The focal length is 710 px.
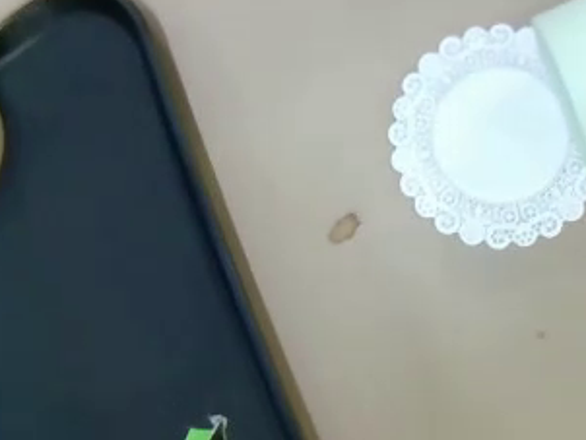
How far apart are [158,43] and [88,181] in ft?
0.266

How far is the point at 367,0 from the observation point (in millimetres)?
314

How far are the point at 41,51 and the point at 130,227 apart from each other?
11.3 cm

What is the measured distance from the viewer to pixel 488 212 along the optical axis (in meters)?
0.290

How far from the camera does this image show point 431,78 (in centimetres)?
30.1

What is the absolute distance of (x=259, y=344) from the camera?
317mm

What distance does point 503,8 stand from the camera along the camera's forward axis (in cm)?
28.8

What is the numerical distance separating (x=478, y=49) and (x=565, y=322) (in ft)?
0.403

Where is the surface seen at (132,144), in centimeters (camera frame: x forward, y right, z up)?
(34.7, -8.0, 3.8)

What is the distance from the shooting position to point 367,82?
31.3cm

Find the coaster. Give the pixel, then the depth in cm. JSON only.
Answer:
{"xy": [495, 140], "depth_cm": 28.9}

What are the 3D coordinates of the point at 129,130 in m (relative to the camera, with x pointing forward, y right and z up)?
(0.347, -0.083, 0.045)

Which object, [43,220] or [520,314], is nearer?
[520,314]

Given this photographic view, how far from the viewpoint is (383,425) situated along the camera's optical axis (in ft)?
1.004

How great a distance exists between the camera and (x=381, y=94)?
1.018ft

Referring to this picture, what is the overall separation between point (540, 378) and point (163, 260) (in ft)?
0.603
